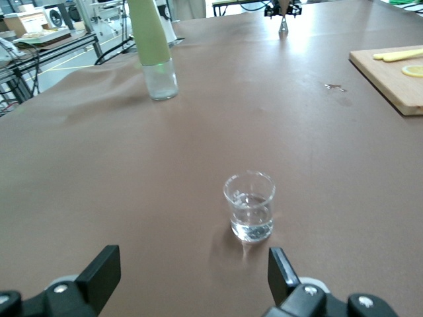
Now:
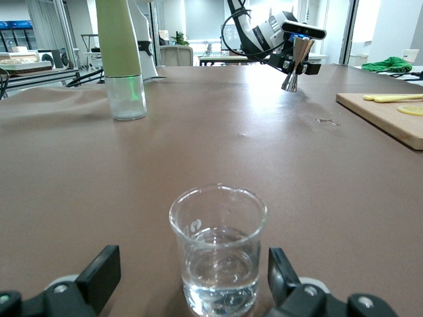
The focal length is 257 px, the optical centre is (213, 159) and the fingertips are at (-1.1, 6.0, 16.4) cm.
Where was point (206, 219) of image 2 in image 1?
[241, 189]
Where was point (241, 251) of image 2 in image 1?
[263, 206]
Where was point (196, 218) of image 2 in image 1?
[236, 190]
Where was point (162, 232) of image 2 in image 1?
[211, 195]
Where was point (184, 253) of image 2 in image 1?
[231, 208]
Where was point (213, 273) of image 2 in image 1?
[247, 218]
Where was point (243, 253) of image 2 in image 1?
[264, 207]
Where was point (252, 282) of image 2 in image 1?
[269, 221]
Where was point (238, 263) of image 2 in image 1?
[261, 212]
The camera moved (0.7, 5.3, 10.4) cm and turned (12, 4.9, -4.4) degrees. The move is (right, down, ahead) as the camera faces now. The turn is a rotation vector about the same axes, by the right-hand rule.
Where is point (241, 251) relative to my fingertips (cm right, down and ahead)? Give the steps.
Match in image 1: (263, 206)
Lens distortion: small
Corrected for the turn = (263, 206) rotated by (-12, -4.9, 4.4) degrees = (237, 267)
Shift in y = 267 - 251 = 16 px
Pixels from centre = 267 - 159 = 108 px
Depth = (focal length * move down - pixels from centre * move ahead) / shift = (257 * 5.3 - 108 * 10.4) / 16 = (1362.1 - 1123.2) / 16 = 238.9 / 16 = 14.9 cm
Right of the camera = (x - centre x) * depth / focal length = (241 - 213) * 14.9 / 257 = 1.6 cm
Down from the camera = (y - centre y) * depth / focal length = (251 - 159) * 14.9 / 257 = 5.3 cm
From the fingertips = (right, down, depth) - fingertips = (1.6, 5.3, 14.9) - (-1.1, 6.0, 16.4) = (2.7, -0.7, -1.5) cm
Would the fingertips close on that exact spot? maybe
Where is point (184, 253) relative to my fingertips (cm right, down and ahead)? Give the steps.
Match in image 1: (231, 208)
Lens distortion: small
Corrected for the turn = (231, 208) rotated by (-12, -4.9, 4.4) degrees = (203, 267)
Shift in x = 203 - 184 = 19 px
Pixels from centre = 203 - 213 = -10 px
Depth = (focal length * move right - pixels from centre * move ahead) / shift = (257 * 0.7 - (-10) * 10.4) / 19 = (179.9 - (-104)) / 19 = 283.9 / 19 = 14.9 cm
Right of the camera = (x - centre x) * depth / focal length = (184 - 213) * 14.9 / 257 = -1.7 cm
Down from the camera = (y - centre y) * depth / focal length = (253 - 159) * 14.9 / 257 = 5.4 cm
From the fingertips = (right, down, depth) - fingertips = (-1.7, 5.4, 14.9) - (-1.1, 6.0, 16.4) = (-0.6, -0.6, -1.5) cm
Would the fingertips close on that exact spot? yes
